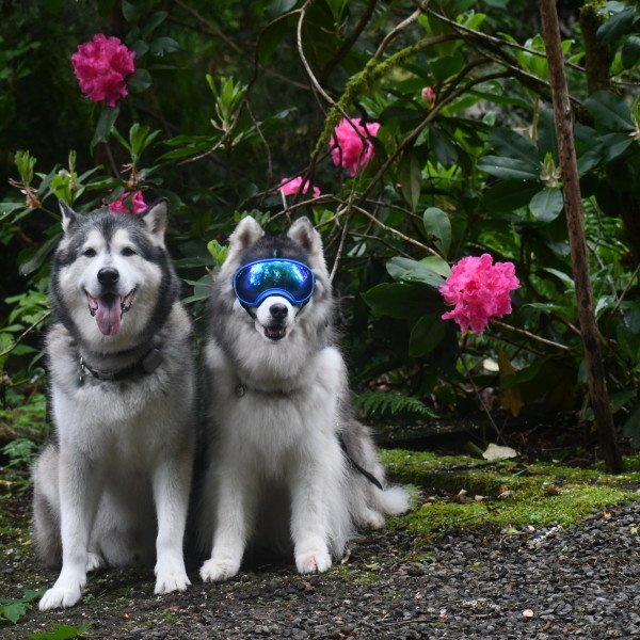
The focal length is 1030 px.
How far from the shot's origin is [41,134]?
8.00 m

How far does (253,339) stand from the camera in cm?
414

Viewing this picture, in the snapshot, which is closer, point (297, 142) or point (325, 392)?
point (325, 392)

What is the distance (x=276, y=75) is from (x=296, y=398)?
2.75 m

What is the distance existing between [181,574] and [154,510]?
0.48 metres

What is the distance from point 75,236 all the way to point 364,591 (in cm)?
182

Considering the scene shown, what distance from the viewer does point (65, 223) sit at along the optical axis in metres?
4.30

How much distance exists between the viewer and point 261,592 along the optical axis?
3.91 m

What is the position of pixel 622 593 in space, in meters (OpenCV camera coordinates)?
(1.00, 0.91, 3.41)

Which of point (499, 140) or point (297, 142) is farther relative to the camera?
point (297, 142)

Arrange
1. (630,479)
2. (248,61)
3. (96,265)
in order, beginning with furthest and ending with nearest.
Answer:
(248,61), (630,479), (96,265)

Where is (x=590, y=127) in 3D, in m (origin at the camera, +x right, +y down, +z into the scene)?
(1.37, -0.97, 5.20)

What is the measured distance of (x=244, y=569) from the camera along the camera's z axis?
4352mm

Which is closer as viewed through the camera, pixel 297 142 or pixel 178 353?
pixel 178 353

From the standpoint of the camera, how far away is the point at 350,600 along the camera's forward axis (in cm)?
374

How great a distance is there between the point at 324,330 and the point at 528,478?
1445 mm

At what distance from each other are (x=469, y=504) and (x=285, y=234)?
1562mm

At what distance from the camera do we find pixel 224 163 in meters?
7.72

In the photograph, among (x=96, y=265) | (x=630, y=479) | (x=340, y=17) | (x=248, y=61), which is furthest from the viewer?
(x=248, y=61)

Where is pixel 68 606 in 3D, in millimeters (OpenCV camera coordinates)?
(-982, 1120, 4027)

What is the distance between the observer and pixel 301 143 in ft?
27.3

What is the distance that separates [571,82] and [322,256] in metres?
5.42

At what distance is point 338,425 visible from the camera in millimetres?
4578
